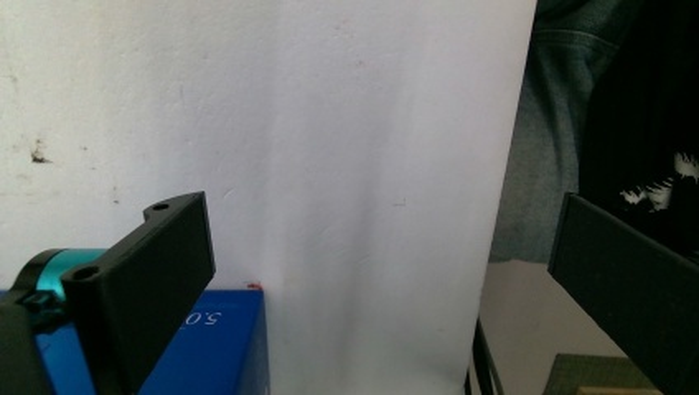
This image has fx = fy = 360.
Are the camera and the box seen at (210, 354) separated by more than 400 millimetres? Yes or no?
No.
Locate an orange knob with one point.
No orange knob in this image.
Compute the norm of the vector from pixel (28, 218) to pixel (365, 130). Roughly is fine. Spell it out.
One hundred ninety-five millimetres.
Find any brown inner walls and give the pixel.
Not found.
